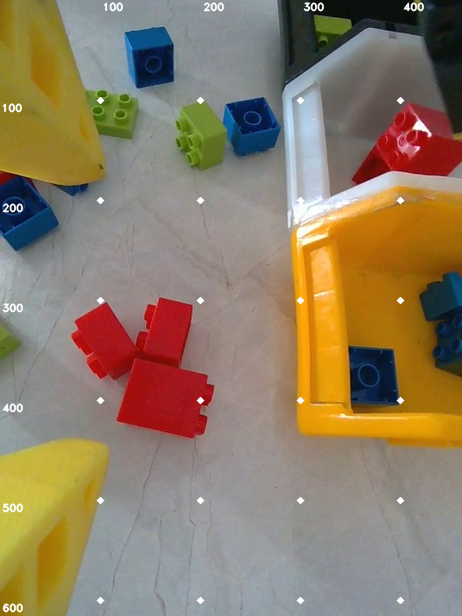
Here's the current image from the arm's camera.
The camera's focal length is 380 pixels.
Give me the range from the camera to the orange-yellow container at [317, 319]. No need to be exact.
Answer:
21 cm
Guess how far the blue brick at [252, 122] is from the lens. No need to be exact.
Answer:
28 cm
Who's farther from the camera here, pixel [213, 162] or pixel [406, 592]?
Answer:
pixel [213, 162]
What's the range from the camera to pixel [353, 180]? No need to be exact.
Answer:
29 cm
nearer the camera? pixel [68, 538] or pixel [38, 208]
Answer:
pixel [68, 538]
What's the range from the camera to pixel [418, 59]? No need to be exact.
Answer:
24 cm
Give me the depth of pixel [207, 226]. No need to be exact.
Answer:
26 cm
